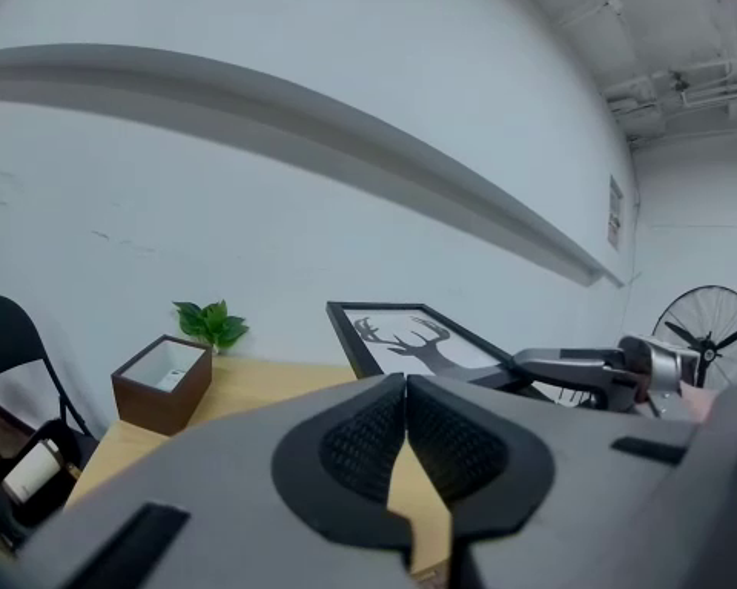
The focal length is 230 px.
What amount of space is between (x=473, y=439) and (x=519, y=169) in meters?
1.051

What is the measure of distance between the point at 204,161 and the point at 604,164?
246.5 centimetres

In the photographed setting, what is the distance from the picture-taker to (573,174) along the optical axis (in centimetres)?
90.3

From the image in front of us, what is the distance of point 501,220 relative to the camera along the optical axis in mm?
955

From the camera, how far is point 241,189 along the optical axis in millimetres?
619

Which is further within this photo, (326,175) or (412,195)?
(412,195)

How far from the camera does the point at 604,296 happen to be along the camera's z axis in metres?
1.597

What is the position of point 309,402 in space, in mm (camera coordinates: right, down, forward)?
(-23, 42, 88)

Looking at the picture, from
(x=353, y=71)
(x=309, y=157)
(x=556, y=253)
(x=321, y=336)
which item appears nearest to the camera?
(x=353, y=71)

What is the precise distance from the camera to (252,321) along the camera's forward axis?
2.318ft

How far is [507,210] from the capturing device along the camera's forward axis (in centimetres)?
90.8

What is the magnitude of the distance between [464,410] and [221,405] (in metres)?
0.589

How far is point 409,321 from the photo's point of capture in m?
0.268

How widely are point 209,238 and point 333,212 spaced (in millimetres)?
387

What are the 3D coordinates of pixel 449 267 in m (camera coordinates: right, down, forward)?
(0.328, -0.106, 0.902)

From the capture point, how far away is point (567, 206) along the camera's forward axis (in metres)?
0.907

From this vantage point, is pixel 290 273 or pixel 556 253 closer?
pixel 290 273

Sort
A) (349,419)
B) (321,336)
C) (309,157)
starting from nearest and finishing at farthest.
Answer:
(349,419) < (309,157) < (321,336)

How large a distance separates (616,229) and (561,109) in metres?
1.256

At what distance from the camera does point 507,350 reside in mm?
1139

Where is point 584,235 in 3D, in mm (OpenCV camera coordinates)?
(1304, -325, 1015)

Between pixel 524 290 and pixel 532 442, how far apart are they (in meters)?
1.325

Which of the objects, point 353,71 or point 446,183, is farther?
point 446,183
